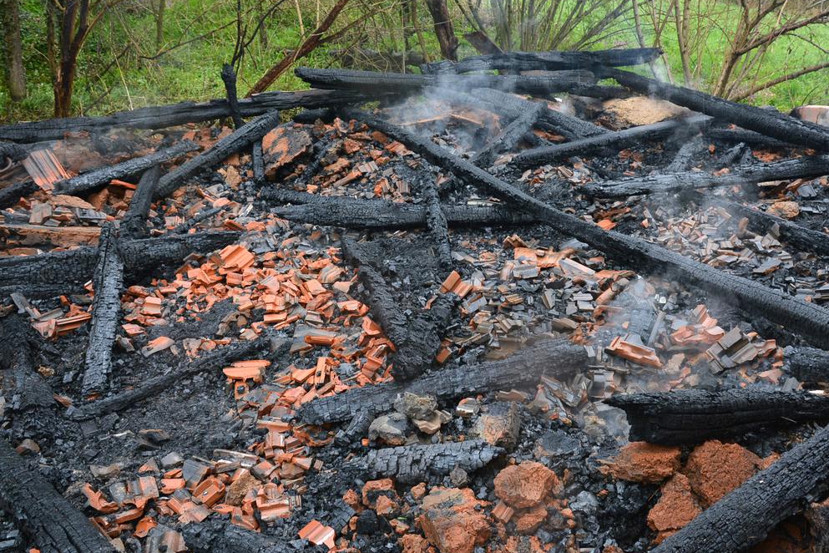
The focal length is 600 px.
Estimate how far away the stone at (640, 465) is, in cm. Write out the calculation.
Edges: (602, 459), (679, 467)
Actual size ≈ 33.1 cm
Size in the image = √((679 - 602)² + (467 - 459)²) = 77 px
Depth = focal length × actual size / size in the image = 600 × 33.1 / 77 = 257.9 cm
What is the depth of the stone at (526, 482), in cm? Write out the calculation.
Edges: (493, 484), (560, 484)
Actual size ≈ 27.9 cm
Size in the image = 560 - 493 = 67 px
Depth = focal length × actual size / size in the image = 600 × 27.9 / 67 = 249.9 cm
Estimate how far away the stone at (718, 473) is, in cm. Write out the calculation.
Edges: (699, 502), (762, 459)
Actual size ≈ 31.4 cm
Size in the image = √((762 - 699)² + (502 - 459)²) = 76 px
Depth = focal length × actual size / size in the image = 600 × 31.4 / 76 = 247.9 cm
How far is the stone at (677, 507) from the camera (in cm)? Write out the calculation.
Edges: (647, 525), (692, 489)
Actual size ≈ 22.8 cm
Size in the image = √((692 - 647)² + (525 - 489)²) = 58 px
Depth = focal length × actual size / size in the image = 600 × 22.8 / 58 = 235.9 cm
